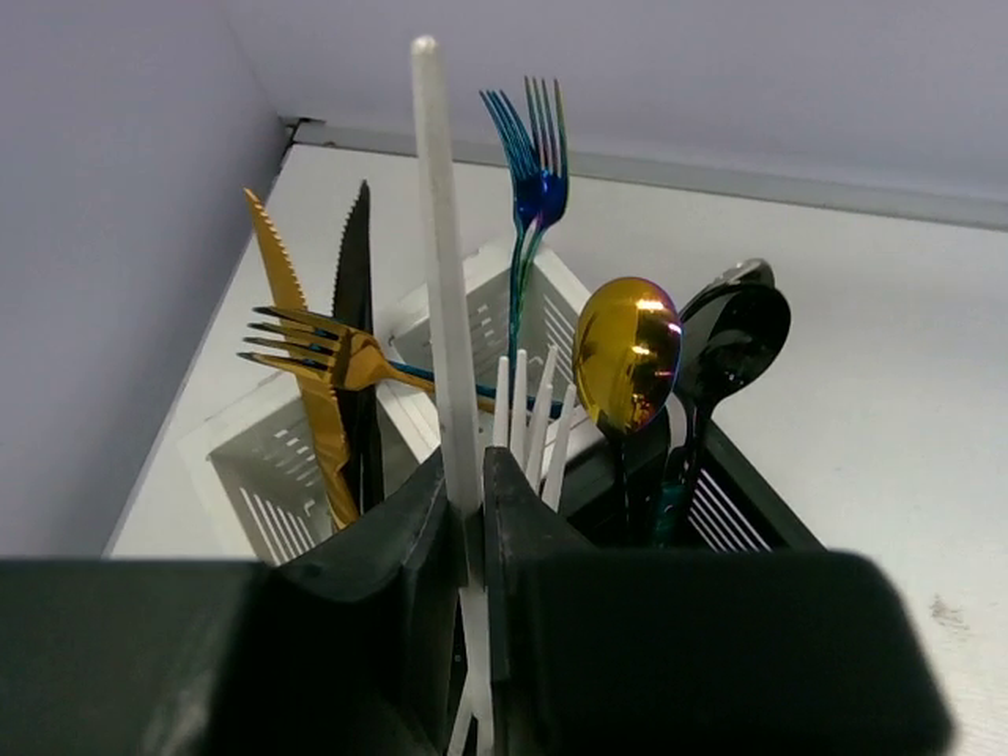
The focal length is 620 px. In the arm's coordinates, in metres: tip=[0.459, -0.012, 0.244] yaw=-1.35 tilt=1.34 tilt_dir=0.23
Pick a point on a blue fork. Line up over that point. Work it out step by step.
Blue fork: at (534, 175)
Going straight down, the gripper lands at: (517, 588)
Error right in the image ≈ 0.017 m
Error up in the image ≈ 0.143 m
Image right, in the arm's axes = (cos(yaw), sin(yaw)) = (cos(-1.35), sin(-1.35)) = (0.219, -0.976)
Image up, in the arm's axes = (-sin(yaw), cos(yaw)) = (0.976, 0.219)
Move = error right × image right + error up × image up = 0.017 × (0.219, -0.976) + 0.143 × (0.976, 0.219) = (0.143, 0.015) m
Target = tip + move = (0.459, -0.012) + (0.143, 0.015) = (0.602, 0.003) m
Distance to move = √(0.143² + 0.015²) = 0.144 m
Already lined up (within 0.02 m)? 0.144 ≥ 0.02, so no
